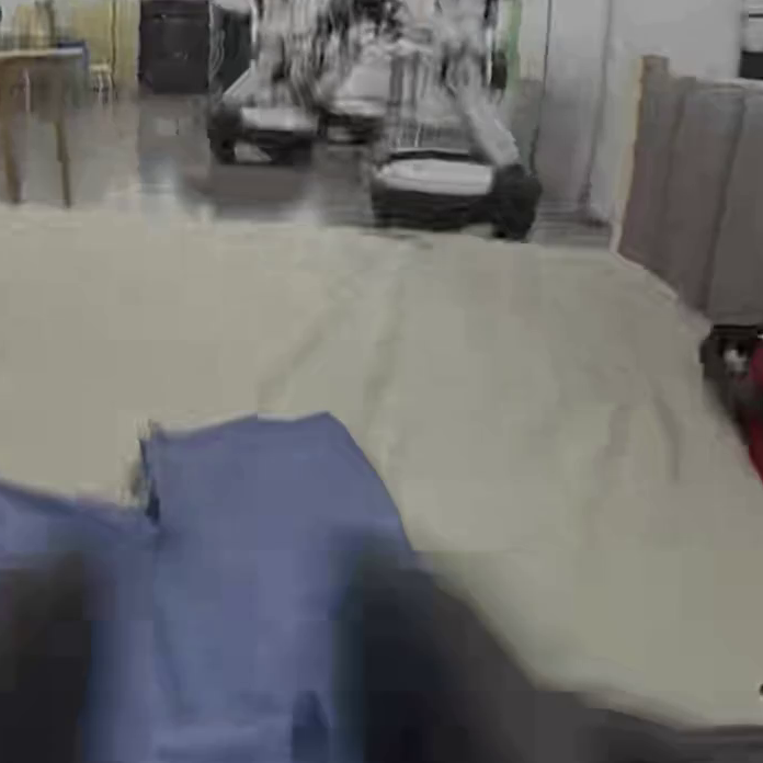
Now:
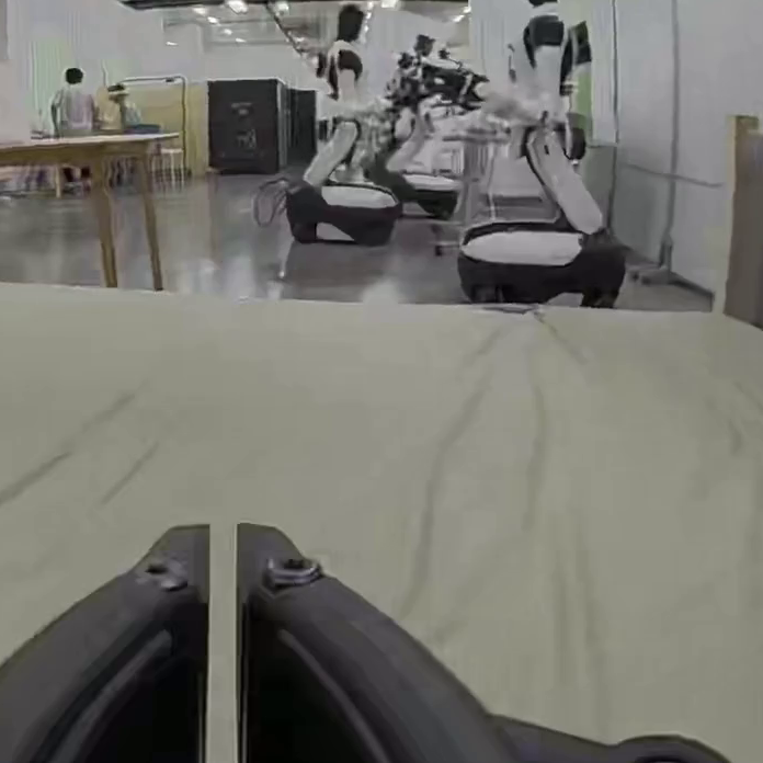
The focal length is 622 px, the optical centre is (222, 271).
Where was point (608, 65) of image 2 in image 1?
[543, 1]
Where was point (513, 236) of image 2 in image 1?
[428, 164]
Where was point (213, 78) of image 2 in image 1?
out of view
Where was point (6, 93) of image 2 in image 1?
out of view
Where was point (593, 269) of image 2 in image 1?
[506, 201]
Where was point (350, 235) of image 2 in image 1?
[269, 156]
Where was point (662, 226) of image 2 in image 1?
[584, 164]
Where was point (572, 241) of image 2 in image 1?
[485, 173]
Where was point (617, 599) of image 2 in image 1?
[426, 542]
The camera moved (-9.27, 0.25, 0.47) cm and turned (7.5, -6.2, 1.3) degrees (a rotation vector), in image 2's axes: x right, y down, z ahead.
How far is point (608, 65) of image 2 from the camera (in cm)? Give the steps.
Match in image 1: (543, 1)
Lens distortion: too large to triangulate
Estimated depth ≈ 348.6 cm
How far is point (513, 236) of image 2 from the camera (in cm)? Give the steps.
Match in image 1: (428, 164)
Lens distortion: too large to triangulate
Estimated depth ≈ 239.4 cm
